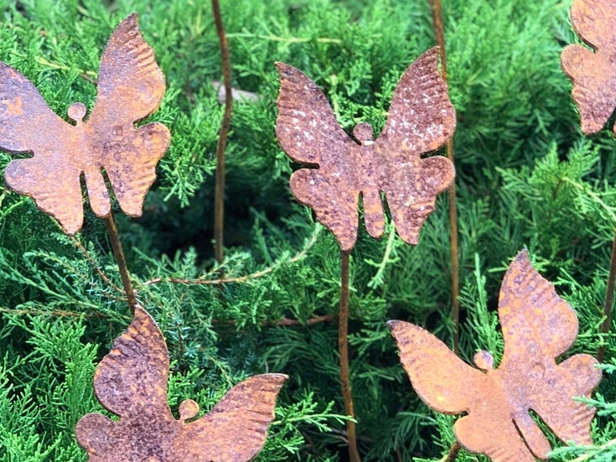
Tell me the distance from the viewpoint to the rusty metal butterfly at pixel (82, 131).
30.7 in.
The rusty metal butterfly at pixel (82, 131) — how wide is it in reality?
3.0 in.
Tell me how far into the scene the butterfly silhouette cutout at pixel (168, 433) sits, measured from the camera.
30.0 in.
